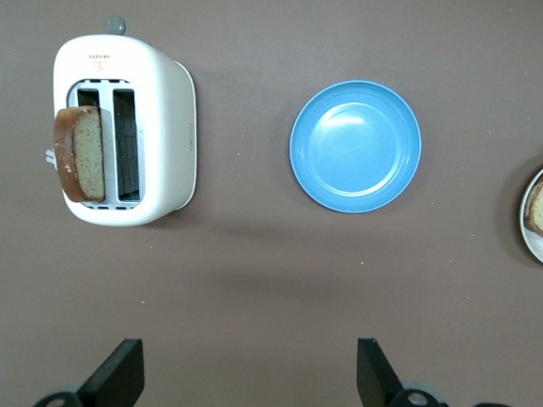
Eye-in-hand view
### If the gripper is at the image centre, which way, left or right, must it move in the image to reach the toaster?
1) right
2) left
2) left

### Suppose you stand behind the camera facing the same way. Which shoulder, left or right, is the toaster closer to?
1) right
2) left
2) left

